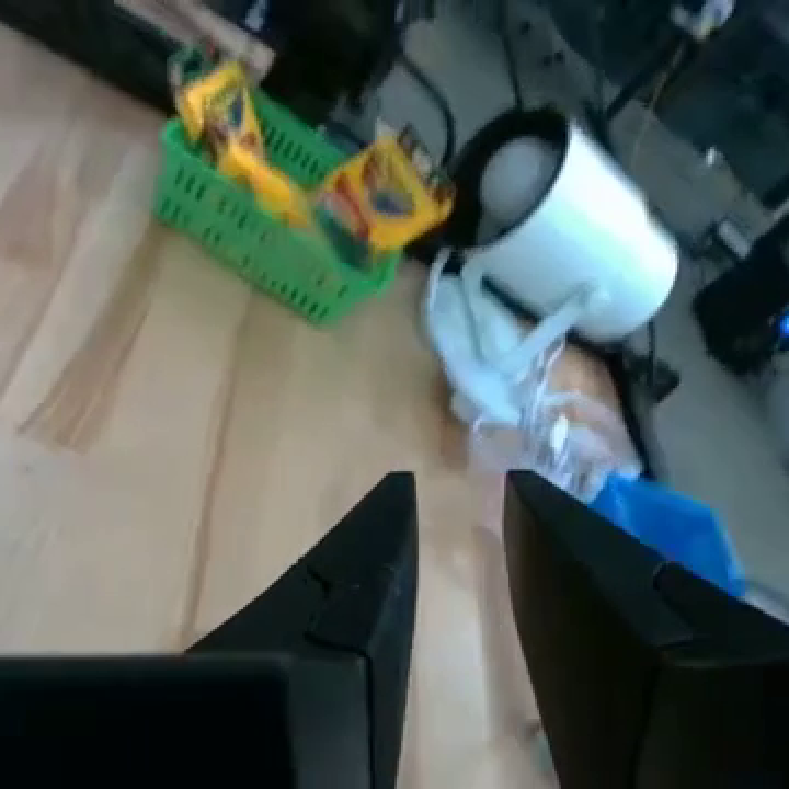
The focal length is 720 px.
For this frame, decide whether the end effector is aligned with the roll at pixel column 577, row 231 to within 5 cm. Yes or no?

no

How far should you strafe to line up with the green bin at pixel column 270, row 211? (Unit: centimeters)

left 9.0

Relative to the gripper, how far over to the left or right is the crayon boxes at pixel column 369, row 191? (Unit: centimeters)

left 3.8

